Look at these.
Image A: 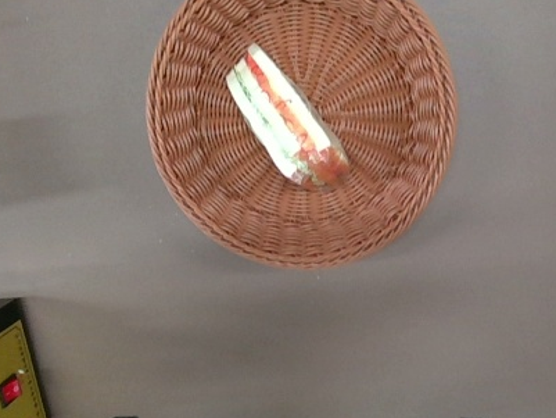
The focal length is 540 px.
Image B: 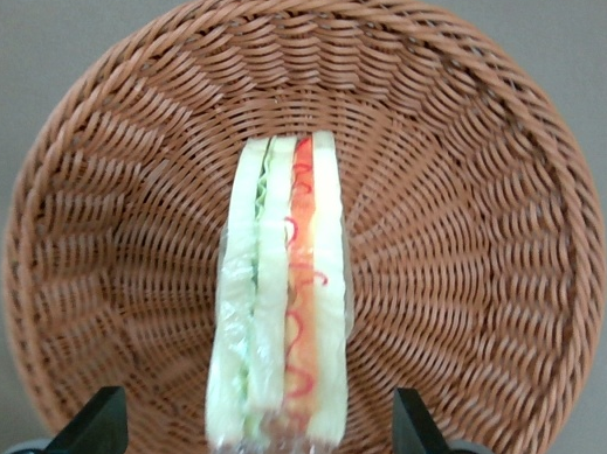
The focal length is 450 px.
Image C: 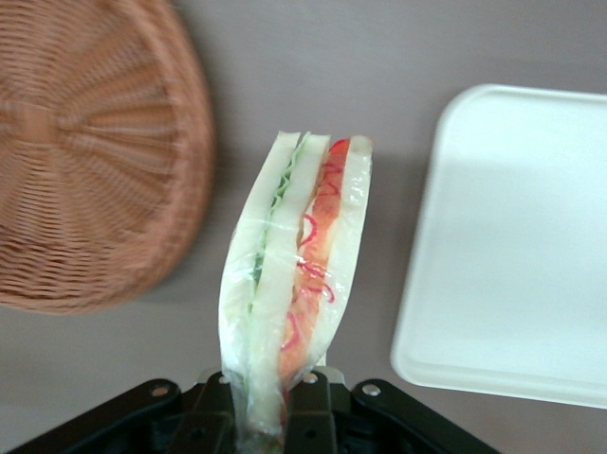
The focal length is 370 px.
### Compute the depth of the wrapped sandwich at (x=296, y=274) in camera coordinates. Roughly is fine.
About 114 mm.

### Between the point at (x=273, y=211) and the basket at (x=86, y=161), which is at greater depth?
That's the basket at (x=86, y=161).

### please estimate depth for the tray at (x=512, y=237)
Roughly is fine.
Estimated at 298 mm.

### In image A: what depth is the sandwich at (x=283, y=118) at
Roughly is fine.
I'd say 478 mm.

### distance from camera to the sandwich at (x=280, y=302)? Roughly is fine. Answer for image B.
The sandwich at (x=280, y=302) sits about 173 mm away.

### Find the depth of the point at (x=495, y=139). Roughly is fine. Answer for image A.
The camera is 551 mm from the point at (x=495, y=139).

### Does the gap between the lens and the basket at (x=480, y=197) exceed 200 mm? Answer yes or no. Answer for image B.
Yes.

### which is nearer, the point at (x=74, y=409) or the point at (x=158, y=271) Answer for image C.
I'd say the point at (x=158, y=271).

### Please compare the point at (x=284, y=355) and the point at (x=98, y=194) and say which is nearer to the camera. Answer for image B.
It's the point at (x=284, y=355).

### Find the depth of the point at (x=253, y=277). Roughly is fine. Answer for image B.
Close to 180 mm.

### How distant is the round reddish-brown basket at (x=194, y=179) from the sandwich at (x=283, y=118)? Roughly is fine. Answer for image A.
That's roughly 131 mm.

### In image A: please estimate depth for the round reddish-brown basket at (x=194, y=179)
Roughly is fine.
It's 562 mm away.

